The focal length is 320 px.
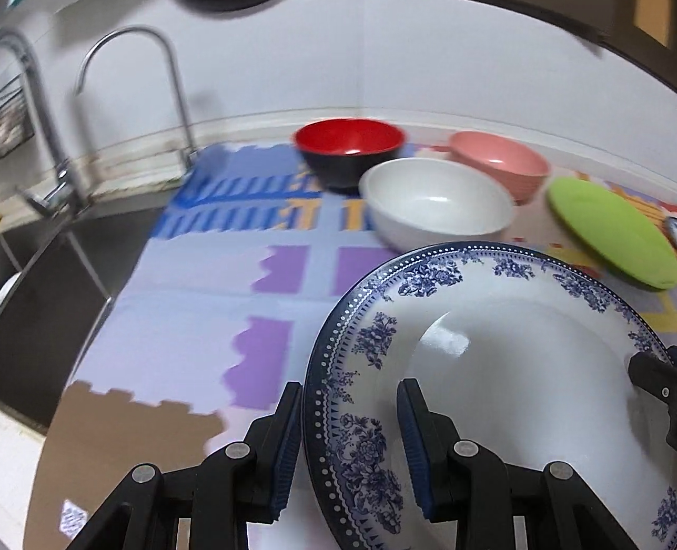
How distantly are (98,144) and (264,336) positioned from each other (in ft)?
1.732

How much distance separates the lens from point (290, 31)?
33.2 centimetres

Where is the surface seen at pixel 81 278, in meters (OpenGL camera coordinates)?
(-0.317, 0.005, -0.306)

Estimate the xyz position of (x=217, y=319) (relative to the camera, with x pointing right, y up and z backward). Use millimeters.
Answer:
(-88, -31, -222)

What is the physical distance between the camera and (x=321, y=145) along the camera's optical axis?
0.350m

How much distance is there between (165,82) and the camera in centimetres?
37.2

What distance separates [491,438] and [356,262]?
0.171m

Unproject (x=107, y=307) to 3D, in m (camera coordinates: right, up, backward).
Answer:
(-0.223, -0.025, -0.253)

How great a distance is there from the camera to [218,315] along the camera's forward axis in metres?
0.225

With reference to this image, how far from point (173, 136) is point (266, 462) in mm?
510

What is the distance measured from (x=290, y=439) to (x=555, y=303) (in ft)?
0.524

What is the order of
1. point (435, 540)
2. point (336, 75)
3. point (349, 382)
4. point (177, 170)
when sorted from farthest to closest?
point (177, 170) → point (336, 75) → point (349, 382) → point (435, 540)

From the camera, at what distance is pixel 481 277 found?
0.528 ft

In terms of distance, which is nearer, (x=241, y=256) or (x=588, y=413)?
(x=588, y=413)

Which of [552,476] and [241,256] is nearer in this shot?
[552,476]

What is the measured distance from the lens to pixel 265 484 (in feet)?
0.212

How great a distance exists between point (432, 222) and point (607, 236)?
0.764 feet

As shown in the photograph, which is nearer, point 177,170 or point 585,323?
point 585,323

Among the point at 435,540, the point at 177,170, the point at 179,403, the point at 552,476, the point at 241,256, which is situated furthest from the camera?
the point at 177,170

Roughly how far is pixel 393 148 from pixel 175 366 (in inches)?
10.07

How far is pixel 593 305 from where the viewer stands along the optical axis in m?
0.148

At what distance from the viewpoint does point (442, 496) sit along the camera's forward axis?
5.9 centimetres

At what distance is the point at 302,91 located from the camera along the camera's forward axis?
394 millimetres
